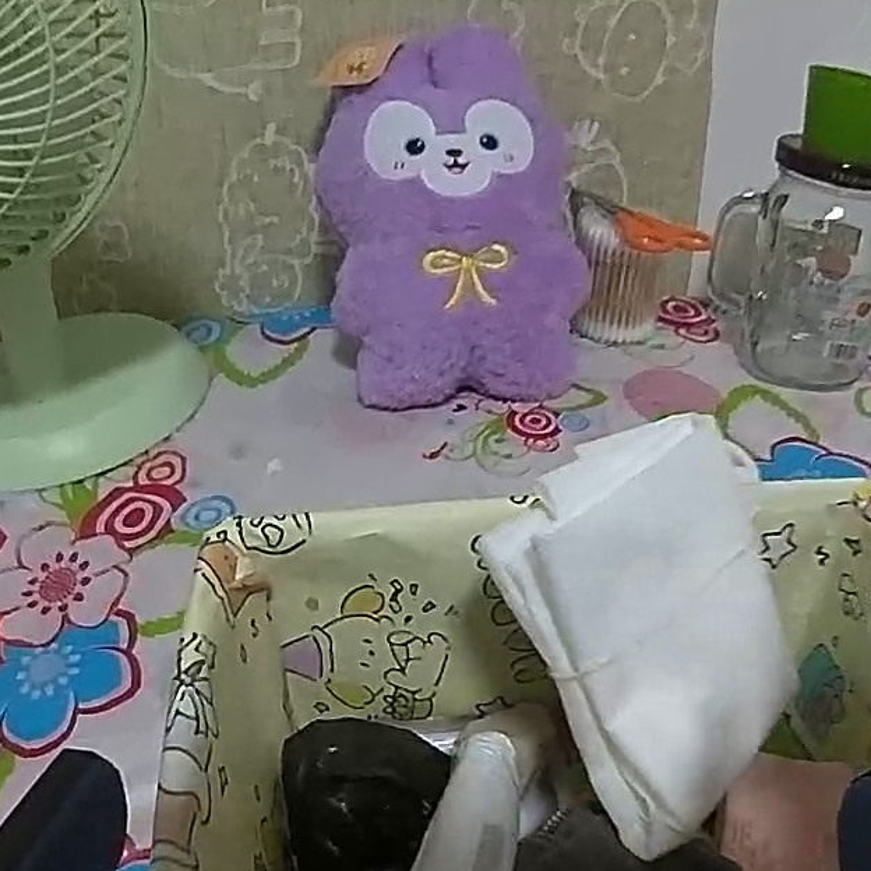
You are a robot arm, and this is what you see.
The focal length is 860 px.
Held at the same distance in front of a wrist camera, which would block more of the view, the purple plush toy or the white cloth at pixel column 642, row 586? the purple plush toy
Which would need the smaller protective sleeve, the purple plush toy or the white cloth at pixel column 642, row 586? the white cloth
